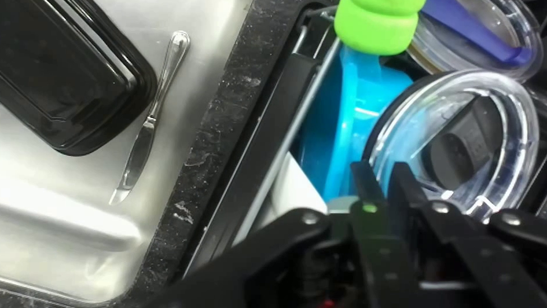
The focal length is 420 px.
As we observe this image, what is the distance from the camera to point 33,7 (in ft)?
1.453

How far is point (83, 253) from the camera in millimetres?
522

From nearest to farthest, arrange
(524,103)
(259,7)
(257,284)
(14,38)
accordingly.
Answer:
(257,284)
(524,103)
(259,7)
(14,38)

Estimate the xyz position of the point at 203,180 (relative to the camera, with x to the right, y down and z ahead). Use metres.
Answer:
(-0.065, 0.025, 0.408)

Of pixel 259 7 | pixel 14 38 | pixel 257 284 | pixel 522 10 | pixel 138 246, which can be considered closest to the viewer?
pixel 257 284

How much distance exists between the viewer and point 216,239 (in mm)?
293

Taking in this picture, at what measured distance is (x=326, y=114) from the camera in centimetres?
20.8

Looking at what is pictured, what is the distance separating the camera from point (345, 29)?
18.8cm

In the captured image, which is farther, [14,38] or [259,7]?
[14,38]

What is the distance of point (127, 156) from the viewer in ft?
1.774

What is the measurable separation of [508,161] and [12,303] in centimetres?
44.9

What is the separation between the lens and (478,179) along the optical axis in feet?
0.613

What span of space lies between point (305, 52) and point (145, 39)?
0.257 metres

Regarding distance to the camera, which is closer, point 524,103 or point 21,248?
point 524,103

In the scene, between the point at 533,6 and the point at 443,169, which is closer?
the point at 443,169

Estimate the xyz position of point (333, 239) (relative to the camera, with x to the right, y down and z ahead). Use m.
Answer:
(0.017, 0.024, 0.121)

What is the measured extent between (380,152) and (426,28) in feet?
0.243

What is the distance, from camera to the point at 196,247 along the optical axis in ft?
1.202

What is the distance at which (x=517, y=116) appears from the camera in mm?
174

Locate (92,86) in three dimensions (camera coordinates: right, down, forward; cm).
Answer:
(-19.3, -7.3, 47.1)

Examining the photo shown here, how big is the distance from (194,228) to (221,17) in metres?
0.248

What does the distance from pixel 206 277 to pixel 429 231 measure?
64 mm

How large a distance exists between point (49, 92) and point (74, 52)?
5.4 centimetres
